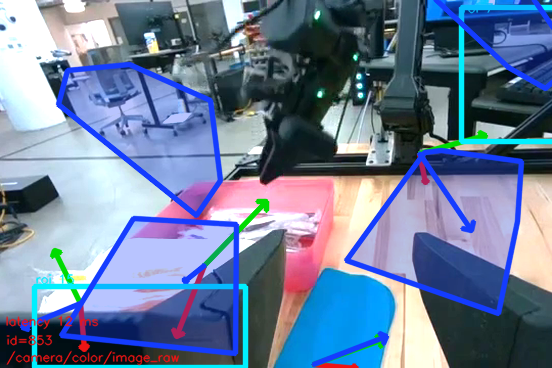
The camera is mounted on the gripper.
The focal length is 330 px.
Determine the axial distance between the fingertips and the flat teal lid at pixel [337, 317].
7.8 in
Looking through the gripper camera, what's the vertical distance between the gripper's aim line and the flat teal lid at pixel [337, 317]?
8.0 in down
